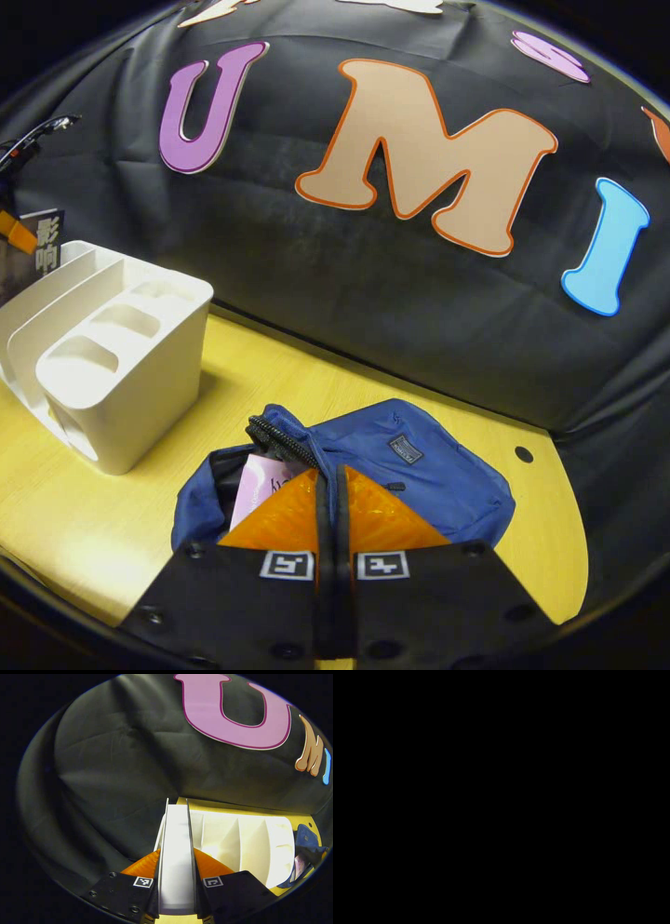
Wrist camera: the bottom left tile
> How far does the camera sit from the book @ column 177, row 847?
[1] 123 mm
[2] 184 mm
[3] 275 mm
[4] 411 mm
1
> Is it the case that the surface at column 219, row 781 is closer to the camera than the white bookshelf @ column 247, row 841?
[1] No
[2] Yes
1
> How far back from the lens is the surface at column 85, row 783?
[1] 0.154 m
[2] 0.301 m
2
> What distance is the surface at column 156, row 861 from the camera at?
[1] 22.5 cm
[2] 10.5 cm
2
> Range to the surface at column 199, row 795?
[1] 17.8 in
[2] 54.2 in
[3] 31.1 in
1
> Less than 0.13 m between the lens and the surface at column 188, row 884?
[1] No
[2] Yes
2
